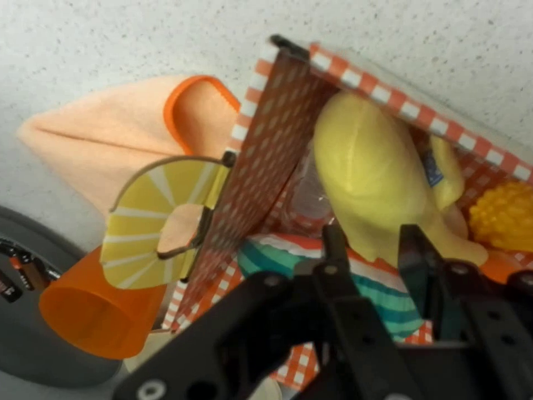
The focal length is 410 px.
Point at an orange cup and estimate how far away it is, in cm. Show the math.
Position in the image: (100, 315)
Edges: (59, 279), (148, 333)
Apparent size = √((148 − 59)² + (333 − 279)²) = 104 px
Real size ≈ 7.6 cm
Distance from the camera = focal length × real size / apparent size = 410 × 7.6 / 104 = 30.0 cm
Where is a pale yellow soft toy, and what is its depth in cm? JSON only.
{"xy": [369, 165], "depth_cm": 16.2}
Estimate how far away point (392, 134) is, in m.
0.163
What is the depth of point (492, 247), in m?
0.233
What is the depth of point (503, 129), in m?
0.225
